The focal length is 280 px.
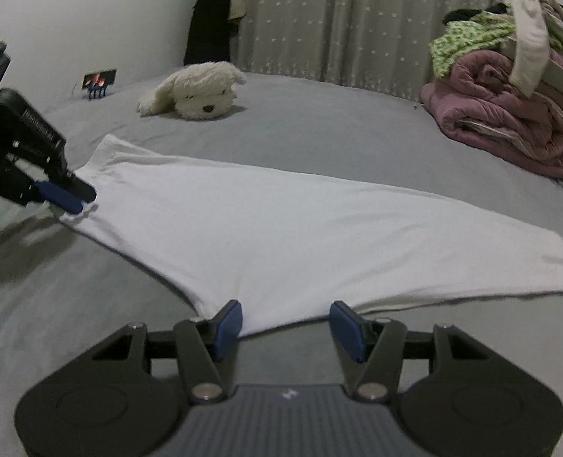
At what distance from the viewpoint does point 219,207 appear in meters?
0.242

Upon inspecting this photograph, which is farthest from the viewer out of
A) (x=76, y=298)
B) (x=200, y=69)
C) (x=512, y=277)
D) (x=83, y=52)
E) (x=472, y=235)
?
(x=83, y=52)

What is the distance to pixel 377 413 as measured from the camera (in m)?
0.043

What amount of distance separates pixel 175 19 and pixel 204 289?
2575mm

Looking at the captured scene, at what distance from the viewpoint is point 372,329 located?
95 millimetres

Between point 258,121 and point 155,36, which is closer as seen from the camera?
point 258,121

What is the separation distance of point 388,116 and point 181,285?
75.5cm

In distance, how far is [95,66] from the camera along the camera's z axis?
124.1cm

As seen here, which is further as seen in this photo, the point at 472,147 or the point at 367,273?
the point at 472,147

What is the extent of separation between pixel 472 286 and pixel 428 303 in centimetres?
4.9

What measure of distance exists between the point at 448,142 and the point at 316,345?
64.6 centimetres

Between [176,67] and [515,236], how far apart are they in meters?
2.623

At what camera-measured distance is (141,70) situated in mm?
1665

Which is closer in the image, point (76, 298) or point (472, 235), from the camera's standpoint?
point (76, 298)

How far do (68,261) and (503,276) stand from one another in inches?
14.64

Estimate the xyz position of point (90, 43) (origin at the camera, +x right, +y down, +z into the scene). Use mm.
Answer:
(-1172, -1154, 1124)

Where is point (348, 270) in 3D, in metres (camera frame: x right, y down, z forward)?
(0.047, 0.029, 0.190)

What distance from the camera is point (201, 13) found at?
1.905 m

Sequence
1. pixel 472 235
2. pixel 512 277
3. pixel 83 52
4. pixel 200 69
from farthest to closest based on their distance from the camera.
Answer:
pixel 83 52, pixel 200 69, pixel 472 235, pixel 512 277

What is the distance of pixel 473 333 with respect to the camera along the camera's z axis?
0.149m

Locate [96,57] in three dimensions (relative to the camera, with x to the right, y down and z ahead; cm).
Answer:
(-116.1, -108.9, 121.5)

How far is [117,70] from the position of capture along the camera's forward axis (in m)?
1.440

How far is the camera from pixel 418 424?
38 mm
